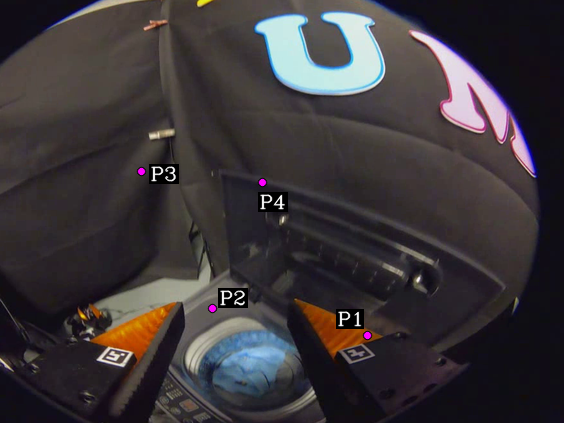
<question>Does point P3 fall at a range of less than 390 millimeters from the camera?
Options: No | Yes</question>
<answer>No</answer>
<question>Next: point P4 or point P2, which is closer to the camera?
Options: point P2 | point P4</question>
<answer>point P4</answer>
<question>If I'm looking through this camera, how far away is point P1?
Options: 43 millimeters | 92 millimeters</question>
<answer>92 millimeters</answer>
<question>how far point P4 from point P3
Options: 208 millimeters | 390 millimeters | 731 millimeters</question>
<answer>731 millimeters</answer>
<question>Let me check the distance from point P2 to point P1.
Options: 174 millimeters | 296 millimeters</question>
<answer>296 millimeters</answer>
